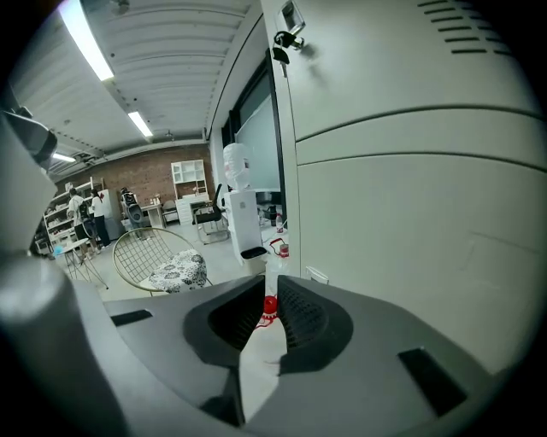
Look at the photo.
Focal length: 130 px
**Question:** Which one is closer to the lens, the spot at pixel x=302, y=232 or the spot at pixel x=236, y=126, in this image?
**Answer:** spot at pixel x=302, y=232

**Question:** What's the camera's distance to the spot at pixel x=169, y=142, in metres? Leave out the unit.
**Answer:** 2.86

**Question:** Which of the spot at pixel x=356, y=249 and the spot at pixel x=174, y=119 is at the greater distance from the camera?
**Answer:** spot at pixel x=174, y=119

**Question:** From where the camera stands, is the spot at pixel x=220, y=147 or the spot at pixel x=354, y=234 closer?
**Answer:** spot at pixel x=354, y=234

